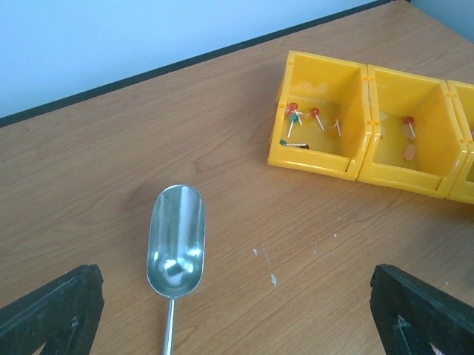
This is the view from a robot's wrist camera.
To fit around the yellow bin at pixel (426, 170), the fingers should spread 0.119 meters.
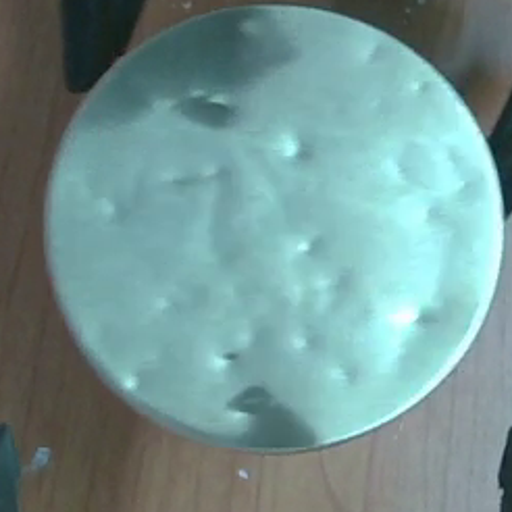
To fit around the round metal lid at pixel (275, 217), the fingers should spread 0.079 meters.
